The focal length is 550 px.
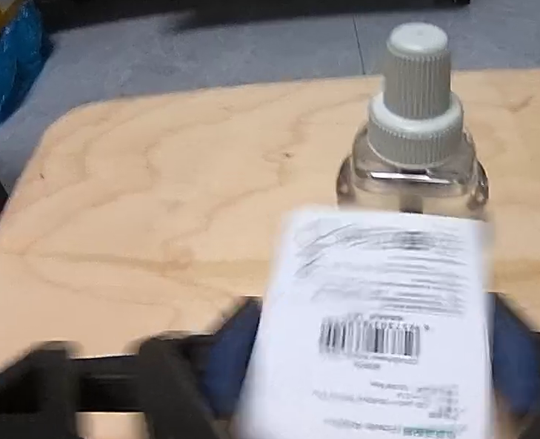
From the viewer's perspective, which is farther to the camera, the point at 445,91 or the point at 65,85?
the point at 65,85

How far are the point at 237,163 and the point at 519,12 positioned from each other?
41.98 inches

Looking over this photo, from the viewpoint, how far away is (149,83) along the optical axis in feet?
3.31

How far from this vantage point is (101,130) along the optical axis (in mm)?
258

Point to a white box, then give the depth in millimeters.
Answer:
[375, 328], 136 millimeters

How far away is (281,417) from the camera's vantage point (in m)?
0.12

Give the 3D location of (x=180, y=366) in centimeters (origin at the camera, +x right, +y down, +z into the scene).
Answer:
(-1.7, 2.7, 9.9)

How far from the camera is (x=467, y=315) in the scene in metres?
0.13

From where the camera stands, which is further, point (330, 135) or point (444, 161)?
point (330, 135)

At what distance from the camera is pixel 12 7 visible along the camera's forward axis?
100.8 centimetres

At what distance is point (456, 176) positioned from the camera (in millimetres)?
155

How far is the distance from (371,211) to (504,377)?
2.64 inches

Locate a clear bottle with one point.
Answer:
(412,152)

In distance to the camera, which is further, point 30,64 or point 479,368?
point 30,64

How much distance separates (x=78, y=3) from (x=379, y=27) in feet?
2.60

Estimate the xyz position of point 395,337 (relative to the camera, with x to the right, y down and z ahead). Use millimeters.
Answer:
(30, 30, 133)

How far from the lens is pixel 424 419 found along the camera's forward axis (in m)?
0.12

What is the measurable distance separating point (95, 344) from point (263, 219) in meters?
0.07

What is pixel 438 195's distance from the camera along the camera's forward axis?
157mm
